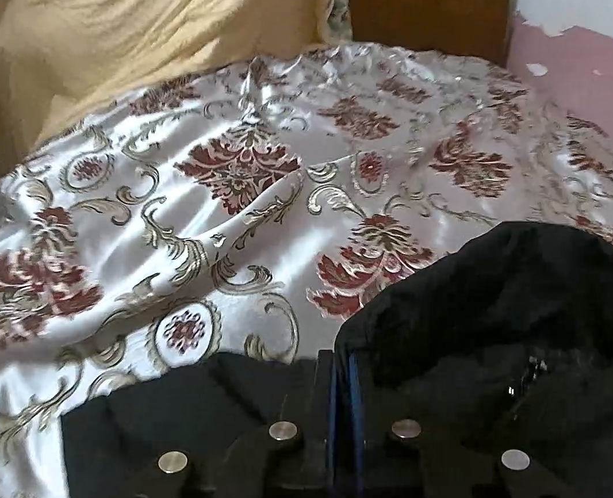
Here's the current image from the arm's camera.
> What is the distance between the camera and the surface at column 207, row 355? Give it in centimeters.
approximately 26.6 centimeters
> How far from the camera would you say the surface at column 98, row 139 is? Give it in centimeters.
approximately 43.6 centimeters
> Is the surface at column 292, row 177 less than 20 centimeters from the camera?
no
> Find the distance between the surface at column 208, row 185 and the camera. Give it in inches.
approximately 16.0 inches
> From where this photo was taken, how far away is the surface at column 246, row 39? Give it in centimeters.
approximately 80.9 centimeters
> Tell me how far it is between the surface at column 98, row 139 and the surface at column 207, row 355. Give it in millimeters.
approximately 374 millimeters
